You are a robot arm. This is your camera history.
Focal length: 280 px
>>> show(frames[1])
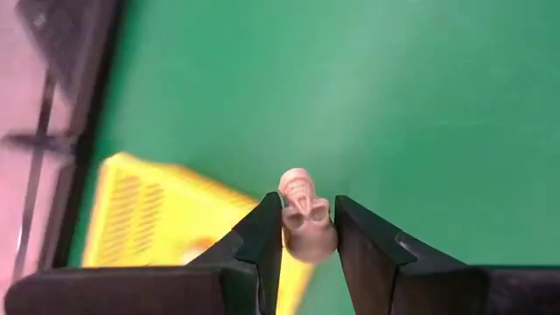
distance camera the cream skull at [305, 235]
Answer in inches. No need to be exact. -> 4
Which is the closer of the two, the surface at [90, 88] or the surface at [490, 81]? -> surface at [490, 81]
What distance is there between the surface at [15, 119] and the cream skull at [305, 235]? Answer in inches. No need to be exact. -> 11
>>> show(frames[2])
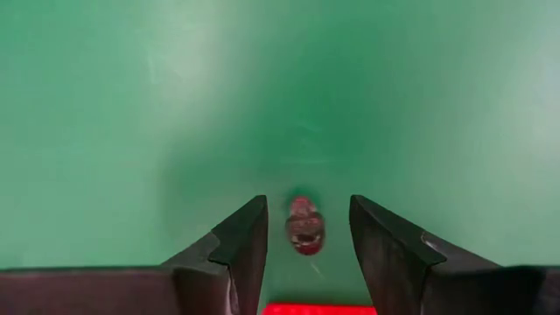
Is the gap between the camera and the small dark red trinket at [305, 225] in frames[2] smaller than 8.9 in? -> Yes.
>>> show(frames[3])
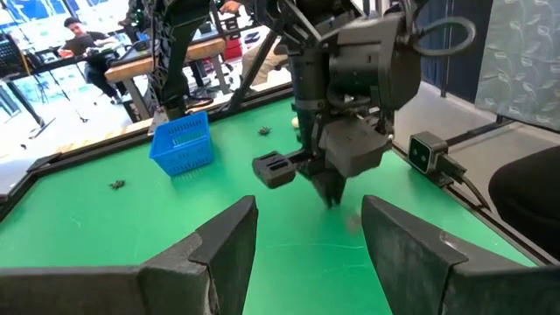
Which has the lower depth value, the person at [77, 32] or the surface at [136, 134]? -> surface at [136, 134]
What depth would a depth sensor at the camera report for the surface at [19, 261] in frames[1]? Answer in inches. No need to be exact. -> 10
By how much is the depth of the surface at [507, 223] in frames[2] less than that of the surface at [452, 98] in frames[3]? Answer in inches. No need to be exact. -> 76
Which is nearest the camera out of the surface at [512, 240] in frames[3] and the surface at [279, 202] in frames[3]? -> surface at [512, 240] in frames[3]
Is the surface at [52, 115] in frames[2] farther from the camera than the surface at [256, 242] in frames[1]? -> Yes.
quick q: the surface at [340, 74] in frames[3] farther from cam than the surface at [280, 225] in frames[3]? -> No.
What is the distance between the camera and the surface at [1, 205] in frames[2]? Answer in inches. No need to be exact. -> 4
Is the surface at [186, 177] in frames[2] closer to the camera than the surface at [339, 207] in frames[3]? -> Yes.
